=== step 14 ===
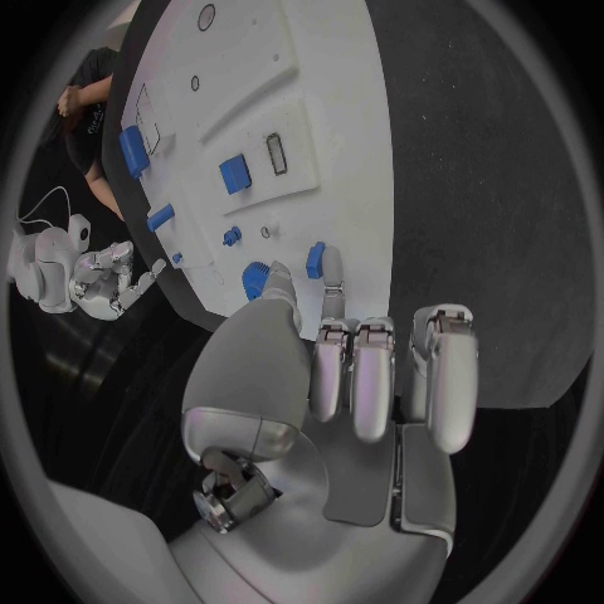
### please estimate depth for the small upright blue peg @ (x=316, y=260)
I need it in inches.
5.3 inches

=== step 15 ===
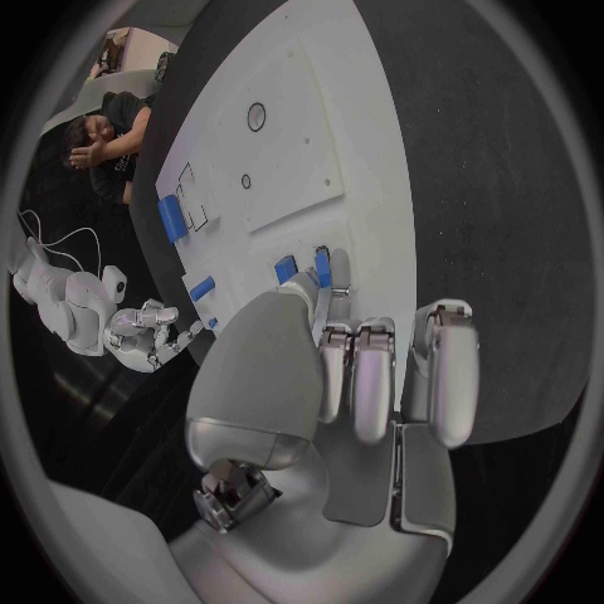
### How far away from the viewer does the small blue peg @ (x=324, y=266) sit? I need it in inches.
5.5 inches

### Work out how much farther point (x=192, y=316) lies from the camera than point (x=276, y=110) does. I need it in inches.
11.5 inches

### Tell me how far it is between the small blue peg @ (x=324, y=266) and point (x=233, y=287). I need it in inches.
6.4 inches

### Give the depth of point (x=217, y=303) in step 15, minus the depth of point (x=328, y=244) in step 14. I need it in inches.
4.7 inches

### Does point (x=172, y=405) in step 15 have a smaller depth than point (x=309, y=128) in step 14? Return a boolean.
false

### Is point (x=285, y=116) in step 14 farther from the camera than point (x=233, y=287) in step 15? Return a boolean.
false

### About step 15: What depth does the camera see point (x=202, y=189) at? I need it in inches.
6.9 inches

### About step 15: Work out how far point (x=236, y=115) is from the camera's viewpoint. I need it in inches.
4.9 inches

